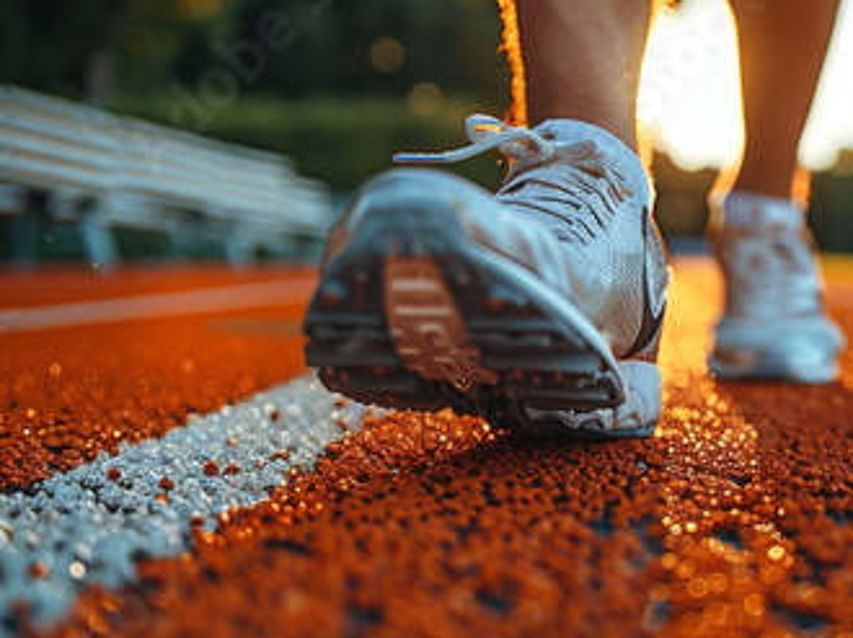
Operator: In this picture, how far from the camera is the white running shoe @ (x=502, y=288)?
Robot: ~77.7 cm
